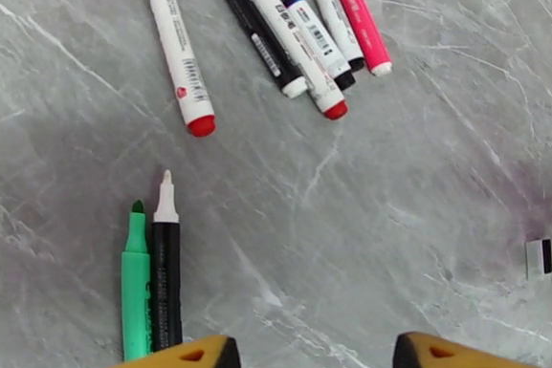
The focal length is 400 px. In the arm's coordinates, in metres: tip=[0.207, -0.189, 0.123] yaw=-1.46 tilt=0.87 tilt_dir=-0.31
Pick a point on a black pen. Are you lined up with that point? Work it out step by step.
Black pen: at (165, 265)
Spot straight below the gripper: (222, 306)
Gap right in the image ~ -0.032 m
Gap up in the image ~ 0.020 m
Image right, in the arm's axes = (cos(yaw), sin(yaw)) = (cos(-1.46), sin(-1.46)) = (0.111, -0.994)
Image up, in the arm's axes = (-sin(yaw), cos(yaw)) = (0.994, 0.111)
Move = gap right * image right + gap up * image up = -0.032 * (0.111, -0.994) + 0.020 * (0.994, 0.111) = (0.016, 0.034) m
Target = tip + move = (0.207, -0.189) + (0.016, 0.034) = (0.223, -0.155) m
Distance to move = sqrt(0.016**2 + 0.034**2) = 0.038 m
Lined up (within 0.02 m)? 0.038 >= 0.02, so no
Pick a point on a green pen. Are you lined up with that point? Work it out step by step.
Green pen: at (136, 289)
Spot straight below the gripper: (222, 306)
Gap right in the image ~ -0.046 m
Gap up in the image ~ 0.007 m
Image right, in the arm's axes = (cos(yaw), sin(yaw)) = (cos(-1.46), sin(-1.46)) = (0.111, -0.994)
Image up, in the arm's axes = (-sin(yaw), cos(yaw)) = (0.994, 0.111)
Move = gap right * image right + gap up * image up = -0.046 * (0.111, -0.994) + 0.007 * (0.994, 0.111) = (0.002, 0.047) m
Target = tip + move = (0.207, -0.189) + (0.002, 0.047) = (0.209, -0.142) m
Distance to move = sqrt(0.002**2 + 0.047**2) = 0.047 m
Lined up (within 0.02 m)? 0.047 >= 0.02, so no
